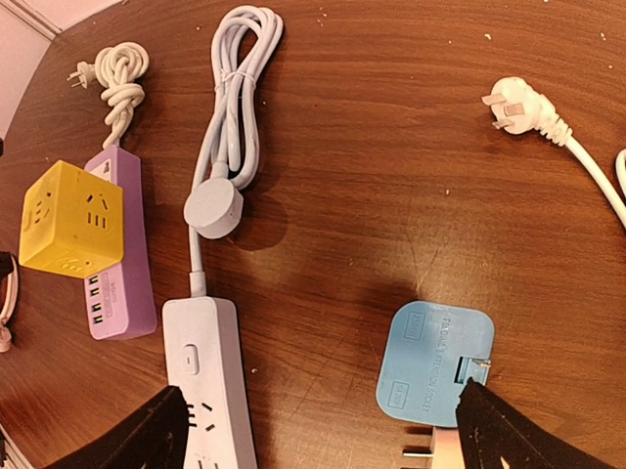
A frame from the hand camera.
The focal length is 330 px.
Sideways adjustment for the yellow cube plug? A rough figure will do.

154 millimeters to the left

The yellow cube plug — depth? A rough figure will do.

168 millimeters

